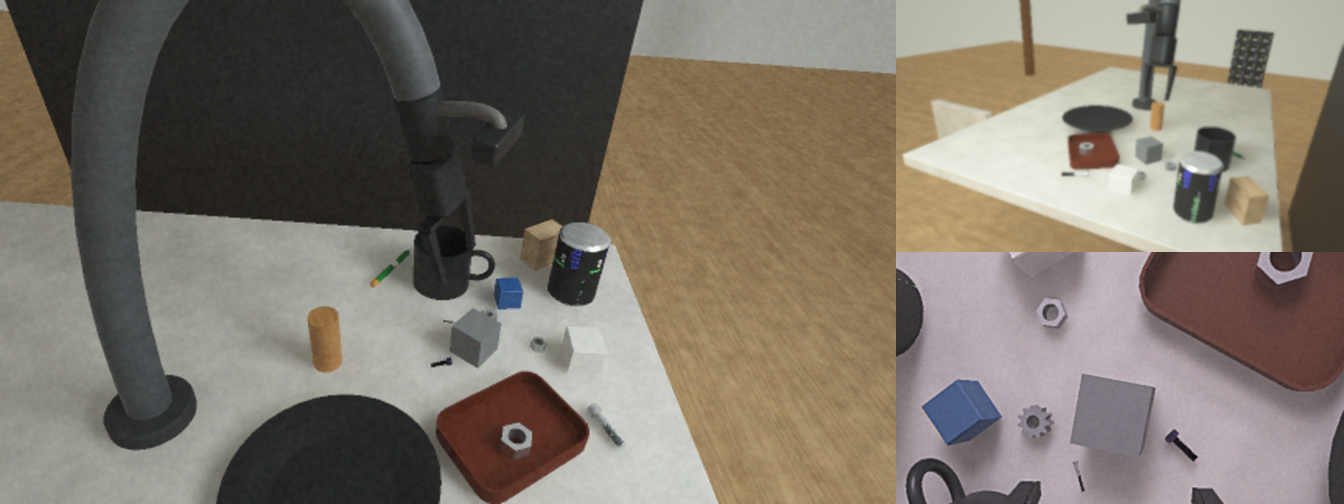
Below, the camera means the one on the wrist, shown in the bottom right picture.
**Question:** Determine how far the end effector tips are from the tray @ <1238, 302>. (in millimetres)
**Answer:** 189 millimetres.

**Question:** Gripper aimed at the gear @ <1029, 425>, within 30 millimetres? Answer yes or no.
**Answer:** No.

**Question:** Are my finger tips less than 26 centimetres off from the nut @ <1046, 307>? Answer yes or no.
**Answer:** Yes.

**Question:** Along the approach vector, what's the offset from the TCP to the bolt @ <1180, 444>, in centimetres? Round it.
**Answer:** 13 centimetres.

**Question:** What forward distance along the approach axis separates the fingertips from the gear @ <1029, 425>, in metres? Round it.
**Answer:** 0.15 metres.

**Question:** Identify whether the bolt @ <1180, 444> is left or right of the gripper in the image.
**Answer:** Right.

